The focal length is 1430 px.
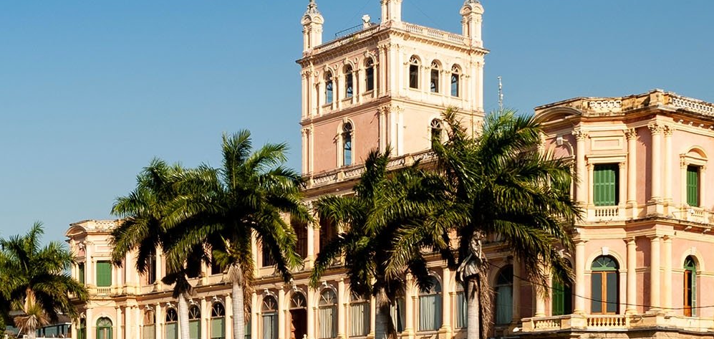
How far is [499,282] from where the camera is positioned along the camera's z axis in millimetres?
63711

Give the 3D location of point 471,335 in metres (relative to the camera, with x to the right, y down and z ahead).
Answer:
(3.68, 5.37, 46.77)

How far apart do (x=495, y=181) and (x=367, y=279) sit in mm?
5946

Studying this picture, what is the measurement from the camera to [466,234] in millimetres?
47063

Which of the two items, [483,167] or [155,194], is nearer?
[483,167]

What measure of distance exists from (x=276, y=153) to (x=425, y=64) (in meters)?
28.0

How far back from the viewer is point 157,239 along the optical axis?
2175 inches

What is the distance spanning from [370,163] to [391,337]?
20.2 ft

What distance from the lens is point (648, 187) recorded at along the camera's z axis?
58963 mm

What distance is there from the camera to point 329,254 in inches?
1953

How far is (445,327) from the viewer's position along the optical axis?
6555 centimetres

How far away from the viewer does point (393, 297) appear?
49303 millimetres

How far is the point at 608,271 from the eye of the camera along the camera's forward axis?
5938cm

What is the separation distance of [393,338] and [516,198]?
25.5 feet

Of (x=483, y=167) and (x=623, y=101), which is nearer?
(x=483, y=167)

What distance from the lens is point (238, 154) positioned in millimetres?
53564

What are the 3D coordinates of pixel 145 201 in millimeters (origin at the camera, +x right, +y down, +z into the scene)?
(-8246, 1225, 55345)

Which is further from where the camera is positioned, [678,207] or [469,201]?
[678,207]

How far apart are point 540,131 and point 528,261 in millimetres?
4770

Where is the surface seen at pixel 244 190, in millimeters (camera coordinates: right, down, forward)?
(-4167, 769, 53032)

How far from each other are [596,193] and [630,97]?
4.11 meters
